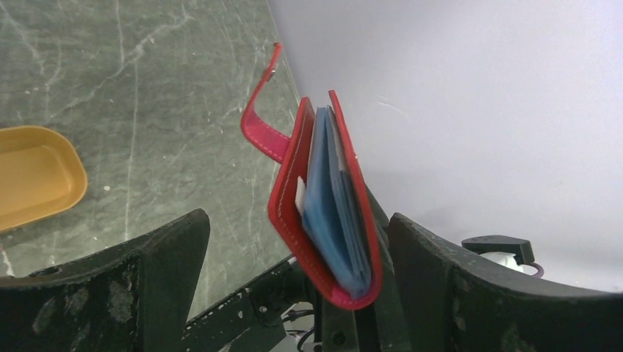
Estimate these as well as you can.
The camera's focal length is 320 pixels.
<question>In this image, is the card holder at (x=286, y=148) less than 20 mm from the tips of the fingers? Answer yes or no.</question>
<answer>no</answer>
<question>Is the orange tray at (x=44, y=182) left or right of the gripper, and by how much, in millimeters?</question>
<answer>316 mm to the left</answer>
<question>Would the gripper still be short of the orange tray after advancing 300 mm in the direction it points? Answer yes or no.</question>
<answer>no</answer>
